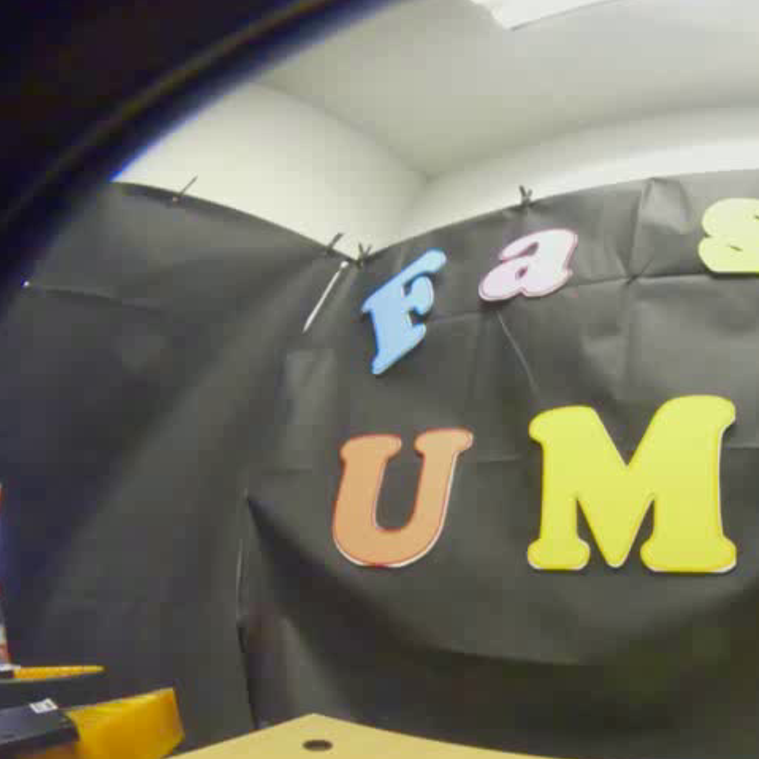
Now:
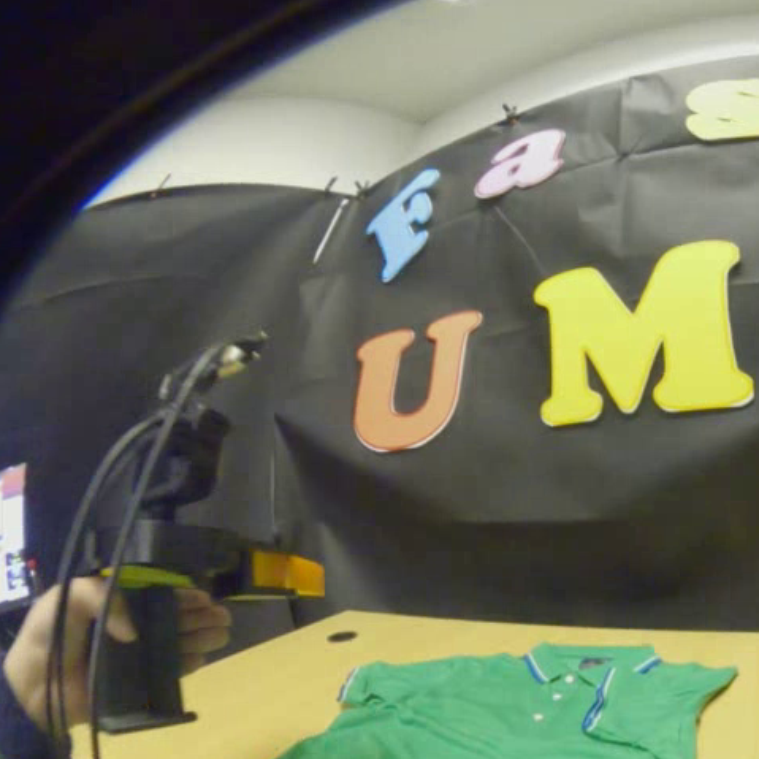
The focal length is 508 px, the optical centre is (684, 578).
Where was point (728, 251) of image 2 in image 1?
[724, 409]
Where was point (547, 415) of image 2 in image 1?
[534, 558]
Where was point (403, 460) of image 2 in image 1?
[381, 577]
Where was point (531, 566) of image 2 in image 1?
[507, 697]
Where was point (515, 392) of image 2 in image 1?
[503, 525]
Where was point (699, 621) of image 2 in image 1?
[667, 757]
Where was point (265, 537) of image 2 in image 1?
[227, 623]
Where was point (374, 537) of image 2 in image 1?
[345, 647]
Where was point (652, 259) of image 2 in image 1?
[650, 408]
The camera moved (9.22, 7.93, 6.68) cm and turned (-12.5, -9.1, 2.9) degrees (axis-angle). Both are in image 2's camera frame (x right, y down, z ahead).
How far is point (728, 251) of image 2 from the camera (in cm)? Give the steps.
Same point in image 1: (724, 409)
Lens distortion: too large to triangulate
Estimated depth: about 59.1 cm
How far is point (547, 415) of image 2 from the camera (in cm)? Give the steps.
Same point in image 1: (534, 558)
Lens distortion: too large to triangulate
Estimated depth: about 73.7 cm
